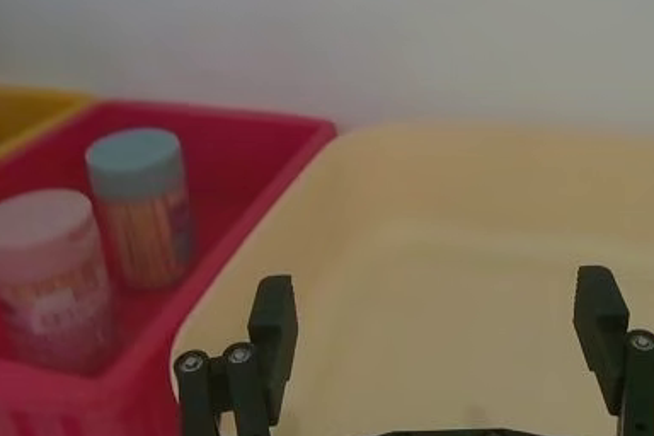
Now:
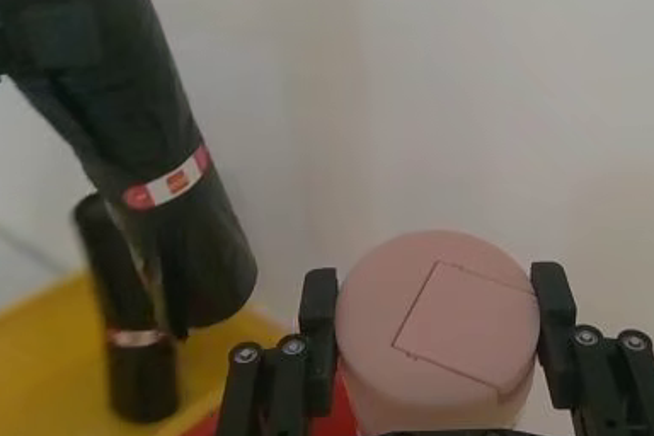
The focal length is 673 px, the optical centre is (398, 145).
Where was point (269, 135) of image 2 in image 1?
out of view
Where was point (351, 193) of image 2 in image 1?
out of view
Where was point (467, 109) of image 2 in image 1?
out of view
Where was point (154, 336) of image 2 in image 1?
out of view
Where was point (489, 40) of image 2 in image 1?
out of view
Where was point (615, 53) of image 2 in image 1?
out of view
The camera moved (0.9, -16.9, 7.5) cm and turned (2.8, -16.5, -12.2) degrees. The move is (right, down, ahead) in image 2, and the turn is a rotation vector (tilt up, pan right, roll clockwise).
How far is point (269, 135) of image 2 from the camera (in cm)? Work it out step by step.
Same point in image 1: out of view, so can't triangulate
Depth ≈ 38.4 cm
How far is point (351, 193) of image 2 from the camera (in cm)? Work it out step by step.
Same point in image 1: out of view, so can't triangulate
Depth ≈ 36.3 cm
